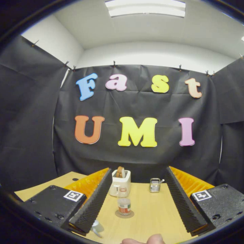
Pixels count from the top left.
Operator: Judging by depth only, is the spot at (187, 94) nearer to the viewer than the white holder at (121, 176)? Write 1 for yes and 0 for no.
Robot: 0
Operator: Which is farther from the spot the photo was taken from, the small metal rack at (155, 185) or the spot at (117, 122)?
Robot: spot at (117, 122)
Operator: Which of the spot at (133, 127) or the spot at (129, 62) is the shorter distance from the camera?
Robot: spot at (133, 127)
